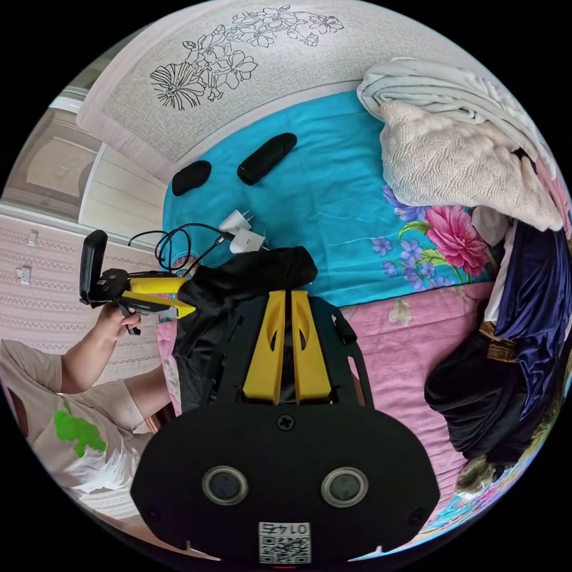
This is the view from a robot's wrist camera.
Question: Given 0.2m, is the spot at pixel 310,158 nearer the camera than that? Answer yes or no.
Answer: no

Question: How far does the spot at pixel 211,187 lie from the point of view of this shot? Round it.
Answer: approximately 0.36m

Question: What's the depth of the spot at pixel 397,381 in this frame? Round it.
Answer: approximately 0.19m

Question: Which is closer to the camera if you compare the spot at pixel 243,414 and the spot at pixel 425,361?
Answer: the spot at pixel 243,414

